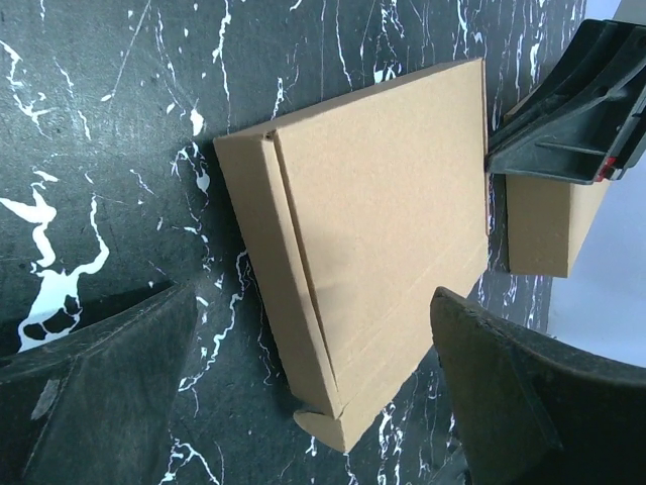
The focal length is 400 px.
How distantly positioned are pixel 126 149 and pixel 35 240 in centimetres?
3.9

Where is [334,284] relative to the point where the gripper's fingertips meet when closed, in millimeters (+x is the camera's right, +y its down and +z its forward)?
(10, -3, 16)

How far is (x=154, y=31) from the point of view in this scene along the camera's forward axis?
13.2cm

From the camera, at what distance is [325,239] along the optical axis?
0.158 metres

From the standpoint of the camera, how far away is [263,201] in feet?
0.463

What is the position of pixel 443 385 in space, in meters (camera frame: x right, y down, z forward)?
(0.118, 0.129, 0.363)

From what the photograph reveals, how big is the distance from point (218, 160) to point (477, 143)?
0.630 ft

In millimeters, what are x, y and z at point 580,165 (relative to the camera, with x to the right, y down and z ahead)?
(195, -59, 287)

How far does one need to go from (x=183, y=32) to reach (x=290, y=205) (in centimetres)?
7.2

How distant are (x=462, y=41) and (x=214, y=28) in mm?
229

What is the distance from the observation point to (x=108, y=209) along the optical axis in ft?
0.422

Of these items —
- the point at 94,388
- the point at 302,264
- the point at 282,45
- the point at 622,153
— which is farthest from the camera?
the point at 622,153

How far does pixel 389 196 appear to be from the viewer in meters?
0.189

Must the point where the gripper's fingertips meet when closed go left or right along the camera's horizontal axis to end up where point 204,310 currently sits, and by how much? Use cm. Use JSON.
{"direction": "left", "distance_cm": 4.3}

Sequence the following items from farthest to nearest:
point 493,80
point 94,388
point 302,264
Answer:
point 493,80 > point 302,264 > point 94,388

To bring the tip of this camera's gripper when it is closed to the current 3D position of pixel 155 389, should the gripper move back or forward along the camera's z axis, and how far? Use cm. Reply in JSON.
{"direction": "back", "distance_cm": 3.5}

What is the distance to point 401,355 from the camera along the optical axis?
0.722 ft

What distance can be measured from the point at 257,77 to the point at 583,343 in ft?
2.517

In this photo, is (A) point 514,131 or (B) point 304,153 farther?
(A) point 514,131

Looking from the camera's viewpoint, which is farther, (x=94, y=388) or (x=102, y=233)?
(x=102, y=233)

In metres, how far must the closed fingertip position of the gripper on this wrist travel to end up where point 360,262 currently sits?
0.038

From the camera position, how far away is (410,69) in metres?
0.252

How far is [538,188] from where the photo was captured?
0.396 meters

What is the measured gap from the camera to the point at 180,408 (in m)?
0.158

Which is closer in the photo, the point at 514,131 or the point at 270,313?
the point at 270,313

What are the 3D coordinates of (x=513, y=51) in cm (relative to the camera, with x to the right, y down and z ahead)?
(19.5, -19.1, 38.6)

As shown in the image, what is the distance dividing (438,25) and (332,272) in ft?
0.687
